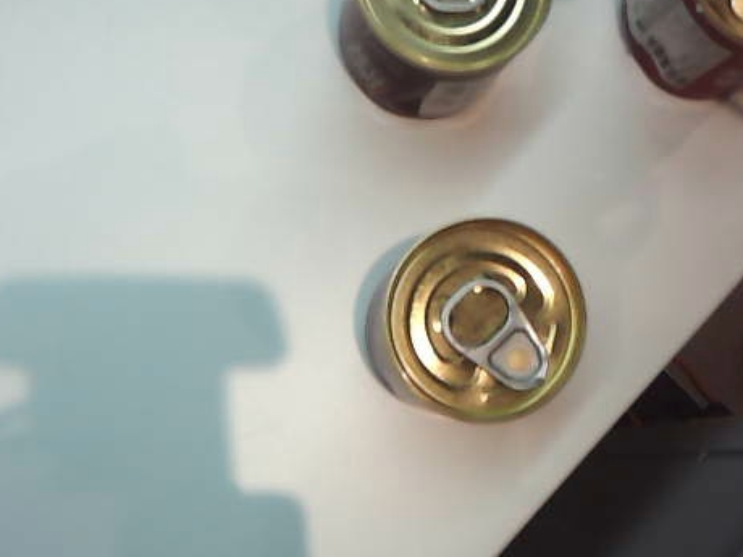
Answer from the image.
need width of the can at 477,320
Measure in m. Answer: 0.055 meters
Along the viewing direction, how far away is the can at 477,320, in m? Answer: 0.194 meters
